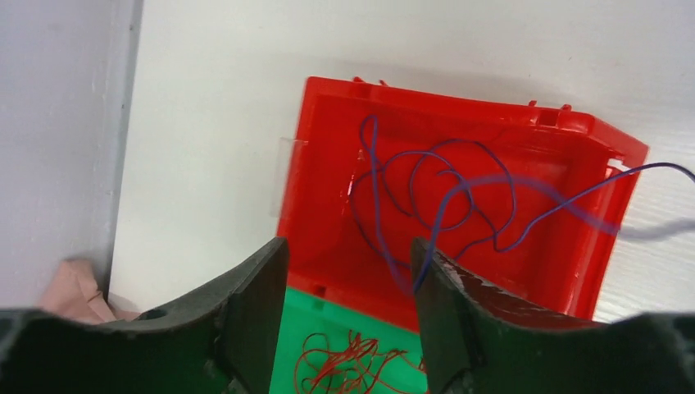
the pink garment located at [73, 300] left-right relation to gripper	left
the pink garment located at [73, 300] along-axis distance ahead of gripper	6.4 cm
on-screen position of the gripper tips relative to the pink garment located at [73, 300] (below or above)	above
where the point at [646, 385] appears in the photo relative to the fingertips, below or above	below
